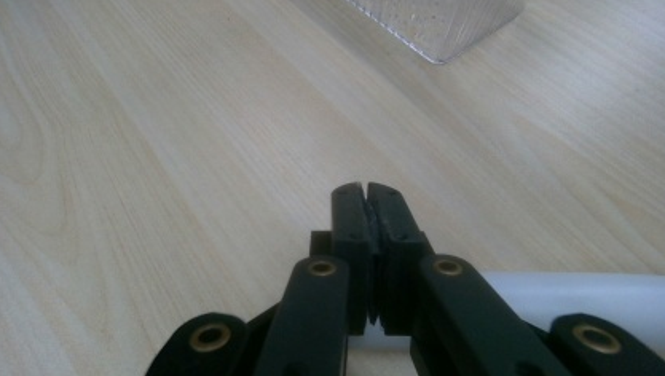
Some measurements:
If I'm looking through this camera, how far away is the white rod located at x=568, y=303, in meters? Just the number.
0.091
the depth at the surface at x=243, y=215, in meters? Just the number.
0.143
Which one is farther, camera-wise: the surface at x=377, y=238 or the surface at x=192, y=254?
surface at x=192, y=254
how far away is the surface at x=520, y=225 from the camera in this shot
Give it in meters. Just the number.
0.144
